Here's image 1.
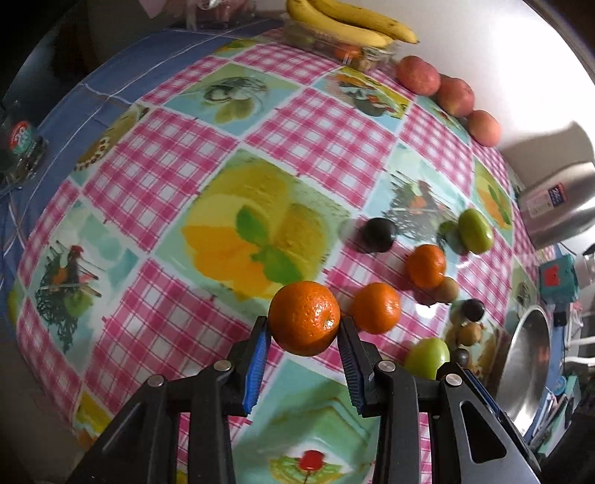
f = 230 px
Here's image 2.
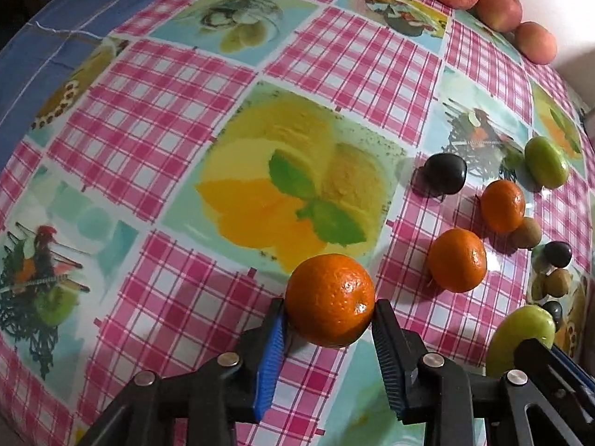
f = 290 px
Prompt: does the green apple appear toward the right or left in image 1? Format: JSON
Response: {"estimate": "right"}

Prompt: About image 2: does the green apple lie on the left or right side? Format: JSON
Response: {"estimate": "right"}

